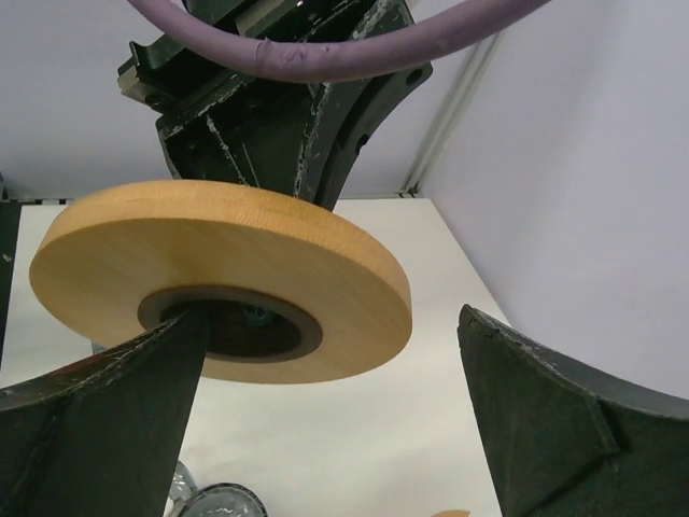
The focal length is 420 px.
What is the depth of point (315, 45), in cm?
8.7
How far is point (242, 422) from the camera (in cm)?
48.3
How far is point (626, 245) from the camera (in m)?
0.544
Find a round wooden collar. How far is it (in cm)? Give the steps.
Pixel: (140, 252)
Endpoints: (49, 229), (410, 332)
Apparent size = √((410 − 49)² + (332 − 229)²) = 375 px
Actual size ≈ 10.4 cm
Distance = focal length × actual size ÷ apparent size = 420 × 10.4 ÷ 375 = 11.6 cm
